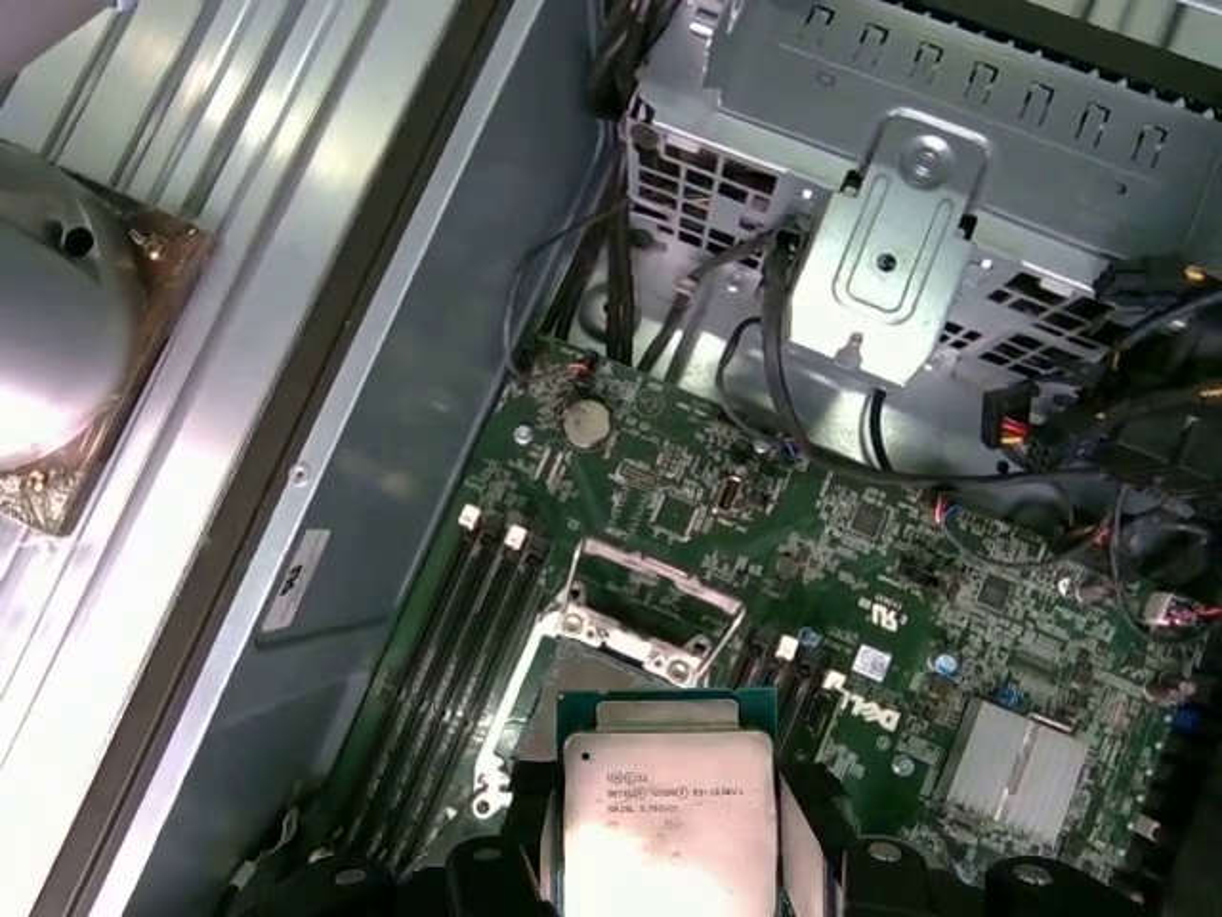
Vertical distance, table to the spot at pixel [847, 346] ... 9.7 centimetres
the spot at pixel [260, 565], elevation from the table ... 16.9 centimetres
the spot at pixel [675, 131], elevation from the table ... 9.6 centimetres
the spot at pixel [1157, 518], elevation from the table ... 2.8 centimetres
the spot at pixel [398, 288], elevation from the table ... 16.8 centimetres
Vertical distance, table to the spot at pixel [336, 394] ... 16.9 centimetres
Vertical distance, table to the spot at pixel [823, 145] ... 9.7 centimetres
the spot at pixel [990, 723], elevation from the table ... 2.2 centimetres
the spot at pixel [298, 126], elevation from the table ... 0.0 centimetres
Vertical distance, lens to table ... 33.4 centimetres
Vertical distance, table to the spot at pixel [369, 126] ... 0.0 centimetres
